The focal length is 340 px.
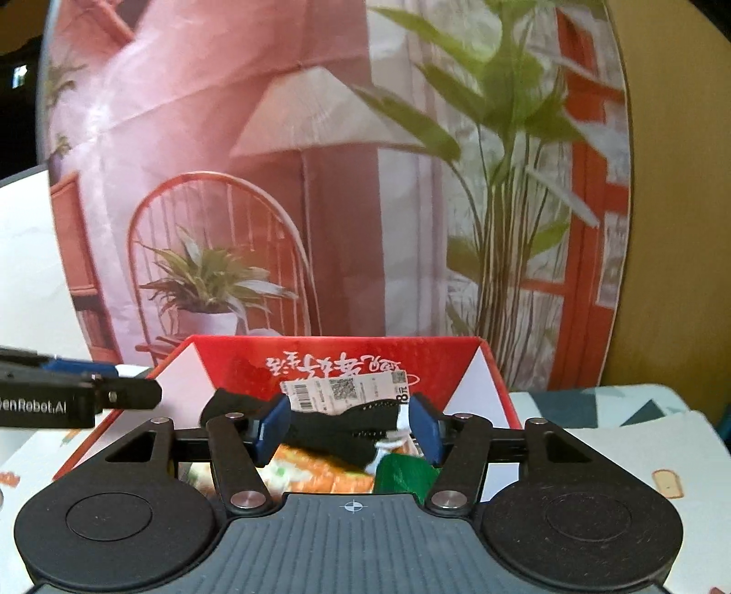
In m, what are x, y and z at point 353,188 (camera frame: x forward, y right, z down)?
(0.479, 0.002, -0.195)

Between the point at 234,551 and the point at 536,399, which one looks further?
the point at 536,399

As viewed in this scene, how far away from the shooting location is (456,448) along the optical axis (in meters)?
0.075

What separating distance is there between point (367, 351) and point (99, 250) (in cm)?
70.4

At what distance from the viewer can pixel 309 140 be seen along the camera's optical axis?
0.459 metres

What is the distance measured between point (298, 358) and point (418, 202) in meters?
0.285

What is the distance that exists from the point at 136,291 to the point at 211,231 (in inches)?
10.51

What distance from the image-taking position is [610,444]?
0.309 m

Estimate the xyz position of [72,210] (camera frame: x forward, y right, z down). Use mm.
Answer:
(604, -694, -274)

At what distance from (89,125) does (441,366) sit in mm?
852

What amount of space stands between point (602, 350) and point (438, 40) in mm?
567

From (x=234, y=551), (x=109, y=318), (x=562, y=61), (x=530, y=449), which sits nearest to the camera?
(x=234, y=551)

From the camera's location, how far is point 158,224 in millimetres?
570

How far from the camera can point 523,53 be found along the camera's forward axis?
0.333m

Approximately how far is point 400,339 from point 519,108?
14.71 inches

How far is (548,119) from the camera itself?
0.370 m

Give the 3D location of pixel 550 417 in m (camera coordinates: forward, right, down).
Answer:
(0.382, 0.259, 0.126)

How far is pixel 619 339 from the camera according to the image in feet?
1.520

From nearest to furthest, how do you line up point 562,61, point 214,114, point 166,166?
point 562,61 < point 214,114 < point 166,166

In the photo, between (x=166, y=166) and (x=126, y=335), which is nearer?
(x=166, y=166)

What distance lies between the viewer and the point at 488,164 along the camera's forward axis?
0.422 meters

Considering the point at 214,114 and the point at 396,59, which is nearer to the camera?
the point at 396,59

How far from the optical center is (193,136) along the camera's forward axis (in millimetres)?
484
